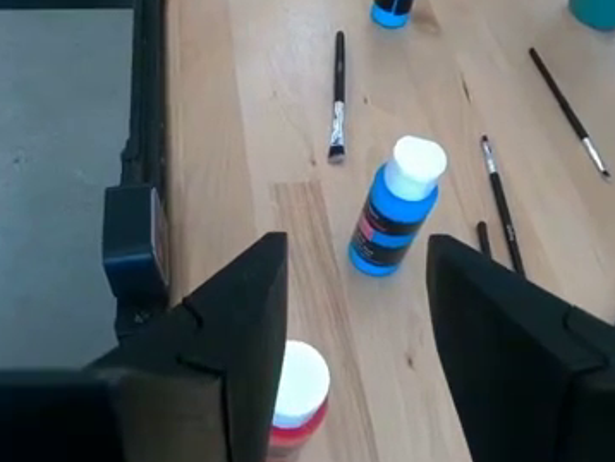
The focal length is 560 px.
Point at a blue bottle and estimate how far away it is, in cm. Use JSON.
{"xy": [401, 201], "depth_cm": 28.4}
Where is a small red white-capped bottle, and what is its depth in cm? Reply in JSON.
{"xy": [304, 373], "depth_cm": 20.1}
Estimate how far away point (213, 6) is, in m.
0.477
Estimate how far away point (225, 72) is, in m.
0.430
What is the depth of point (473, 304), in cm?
8.2
